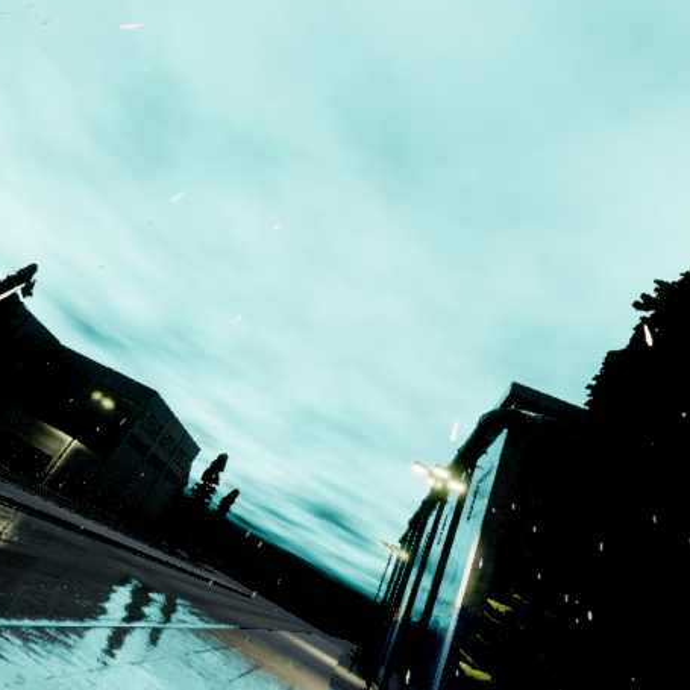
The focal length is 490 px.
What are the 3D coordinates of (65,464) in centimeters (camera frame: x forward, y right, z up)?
(5080, -2954, -1228)

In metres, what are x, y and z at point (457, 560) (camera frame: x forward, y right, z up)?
(28.87, 6.16, -11.76)

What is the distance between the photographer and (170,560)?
51.1 m

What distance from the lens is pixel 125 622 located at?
12.0 metres

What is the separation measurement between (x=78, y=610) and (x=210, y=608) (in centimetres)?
2042

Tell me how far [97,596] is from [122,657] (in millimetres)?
6719

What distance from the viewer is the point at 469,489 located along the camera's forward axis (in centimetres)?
3388

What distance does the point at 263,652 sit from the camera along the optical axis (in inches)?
855

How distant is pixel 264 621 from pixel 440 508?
20317 millimetres

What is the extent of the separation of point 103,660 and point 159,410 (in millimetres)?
60697

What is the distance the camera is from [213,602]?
35265 millimetres

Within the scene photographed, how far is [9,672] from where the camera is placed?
19.6 ft

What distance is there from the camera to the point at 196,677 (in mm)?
11058

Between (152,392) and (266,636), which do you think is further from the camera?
(152,392)

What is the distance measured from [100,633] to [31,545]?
8.88 meters

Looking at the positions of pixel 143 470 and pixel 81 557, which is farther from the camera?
pixel 143 470

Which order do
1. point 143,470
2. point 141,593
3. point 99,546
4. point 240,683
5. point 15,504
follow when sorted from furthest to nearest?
point 143,470, point 99,546, point 15,504, point 141,593, point 240,683

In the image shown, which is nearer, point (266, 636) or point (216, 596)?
point (266, 636)

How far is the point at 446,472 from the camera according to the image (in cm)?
2289

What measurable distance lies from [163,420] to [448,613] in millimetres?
51386

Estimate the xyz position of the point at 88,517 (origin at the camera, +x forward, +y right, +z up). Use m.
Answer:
(41.85, -22.08, -14.51)

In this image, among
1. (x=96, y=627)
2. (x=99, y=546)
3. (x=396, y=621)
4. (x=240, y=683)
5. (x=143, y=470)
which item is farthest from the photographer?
(x=143, y=470)

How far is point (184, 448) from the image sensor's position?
77665mm
